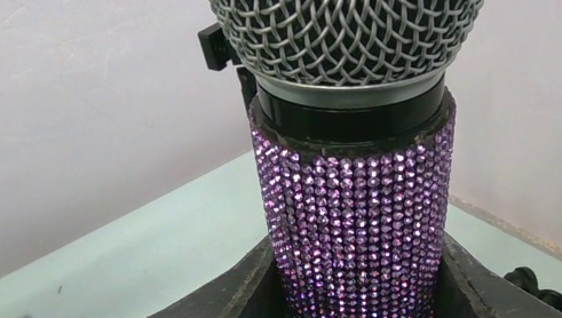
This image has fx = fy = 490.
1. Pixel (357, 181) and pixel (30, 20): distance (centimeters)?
Around 68.6 cm.
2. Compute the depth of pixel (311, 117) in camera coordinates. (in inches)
3.1 in or so.
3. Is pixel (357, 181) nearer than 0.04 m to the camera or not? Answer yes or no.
No
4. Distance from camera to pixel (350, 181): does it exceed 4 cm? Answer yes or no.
Yes
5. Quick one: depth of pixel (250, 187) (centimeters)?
Close to 74.3 cm.
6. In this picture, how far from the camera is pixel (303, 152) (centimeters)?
8.3 cm from the camera.
